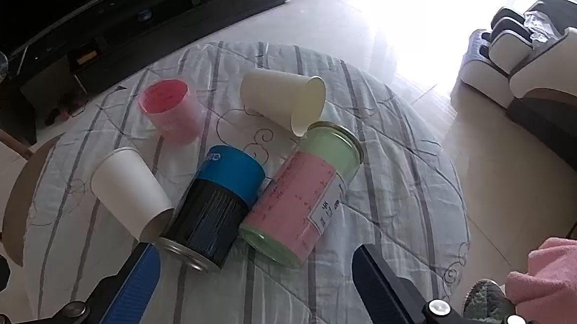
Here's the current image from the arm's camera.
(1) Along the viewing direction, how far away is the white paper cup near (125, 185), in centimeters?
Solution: 27.9 centimeters.
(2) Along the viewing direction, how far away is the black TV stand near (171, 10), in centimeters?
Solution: 152.1 centimeters.
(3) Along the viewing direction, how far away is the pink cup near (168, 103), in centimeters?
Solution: 34.8 centimeters.
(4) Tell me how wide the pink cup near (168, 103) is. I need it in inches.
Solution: 2.3 inches.
